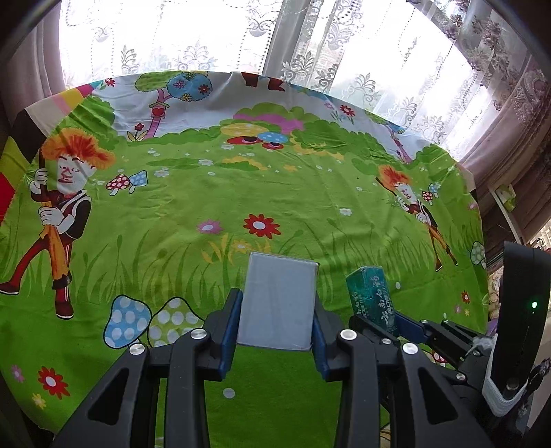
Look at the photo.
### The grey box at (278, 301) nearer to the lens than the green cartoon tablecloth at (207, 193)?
yes

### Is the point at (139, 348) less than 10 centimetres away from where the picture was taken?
yes

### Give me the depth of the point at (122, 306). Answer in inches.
5.9 inches

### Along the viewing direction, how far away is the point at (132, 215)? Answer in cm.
20.2 centimetres

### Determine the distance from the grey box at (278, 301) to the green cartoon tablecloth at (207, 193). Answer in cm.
18.7 centimetres

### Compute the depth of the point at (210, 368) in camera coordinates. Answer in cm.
6.3 centimetres

